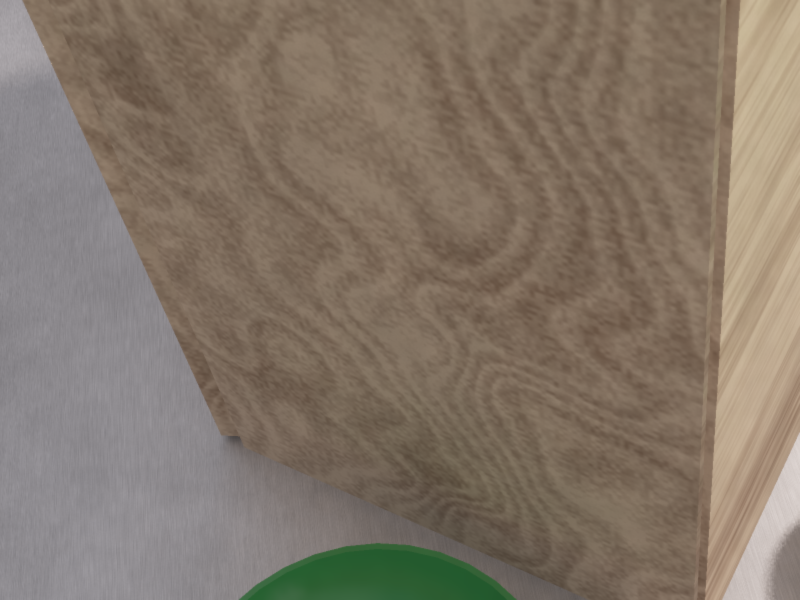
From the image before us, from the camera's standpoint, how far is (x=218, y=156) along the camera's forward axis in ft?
1.676

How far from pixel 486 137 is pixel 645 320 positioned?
3.26 inches

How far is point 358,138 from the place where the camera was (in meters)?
0.455

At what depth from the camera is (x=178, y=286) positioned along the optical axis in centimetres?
61.4

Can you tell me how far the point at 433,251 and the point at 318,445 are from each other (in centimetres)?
21.1

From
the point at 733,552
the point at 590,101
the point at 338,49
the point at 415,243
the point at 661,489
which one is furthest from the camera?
the point at 733,552

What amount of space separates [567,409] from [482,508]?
122mm

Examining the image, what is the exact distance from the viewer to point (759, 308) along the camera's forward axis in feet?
1.587

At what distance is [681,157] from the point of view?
0.382 meters

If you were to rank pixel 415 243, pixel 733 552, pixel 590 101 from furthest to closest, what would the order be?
pixel 733 552 > pixel 415 243 > pixel 590 101

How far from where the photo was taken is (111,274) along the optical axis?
0.811m

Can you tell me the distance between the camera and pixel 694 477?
50.8 centimetres

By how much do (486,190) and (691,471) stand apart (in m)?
0.142

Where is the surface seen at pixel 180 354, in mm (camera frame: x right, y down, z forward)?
(-122, 30, 767)

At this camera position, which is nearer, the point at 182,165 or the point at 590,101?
the point at 590,101

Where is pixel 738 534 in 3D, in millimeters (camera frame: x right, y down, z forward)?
(150, 104, 611)

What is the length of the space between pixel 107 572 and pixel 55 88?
1.222ft

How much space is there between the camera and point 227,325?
2.030ft

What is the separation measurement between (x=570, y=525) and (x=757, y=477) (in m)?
0.087

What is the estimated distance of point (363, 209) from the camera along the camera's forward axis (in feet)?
1.597

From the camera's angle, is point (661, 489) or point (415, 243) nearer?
point (415, 243)

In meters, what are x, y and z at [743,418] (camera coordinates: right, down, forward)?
(0.131, 0.045, 0.527)

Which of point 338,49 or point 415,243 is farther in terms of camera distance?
point 415,243
